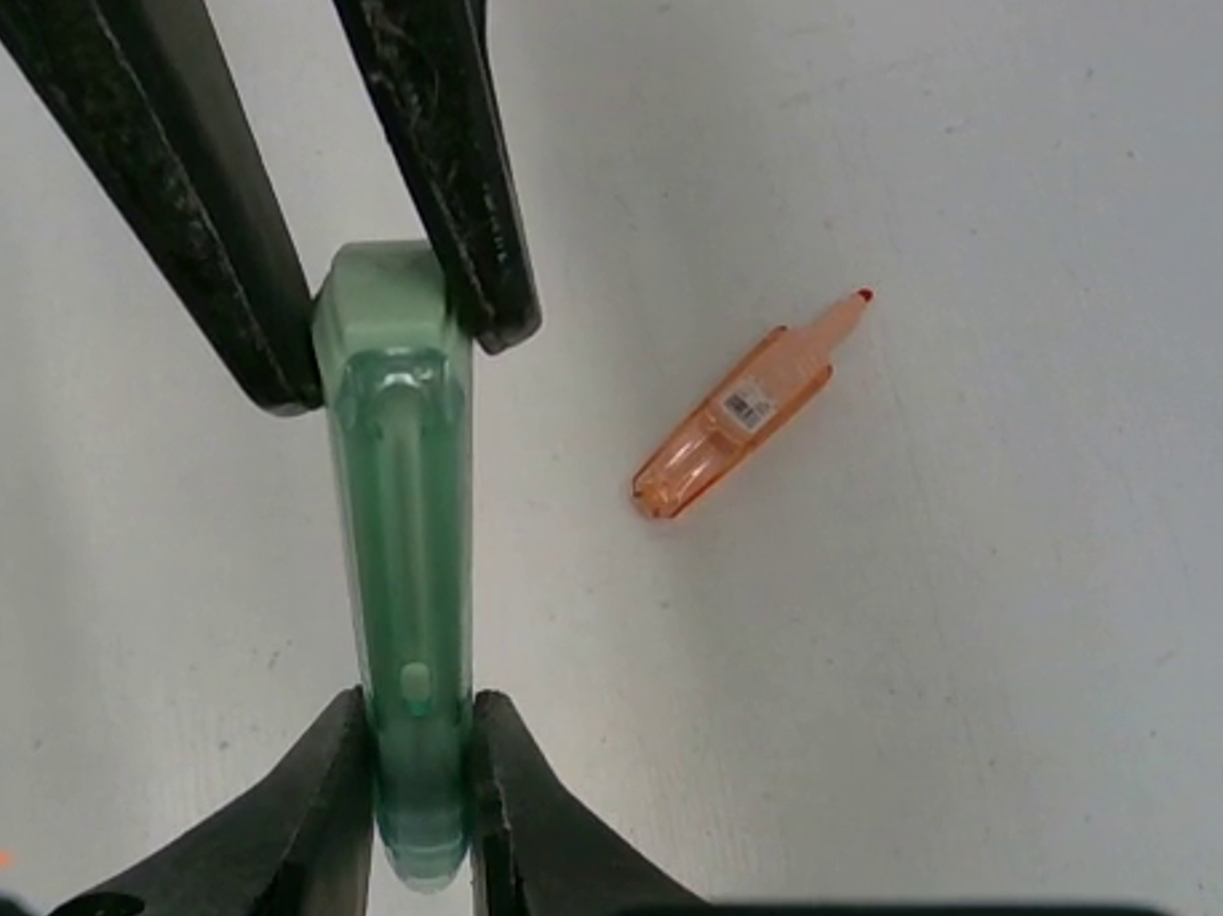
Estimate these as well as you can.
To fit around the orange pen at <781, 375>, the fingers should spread 2.5 centimeters.
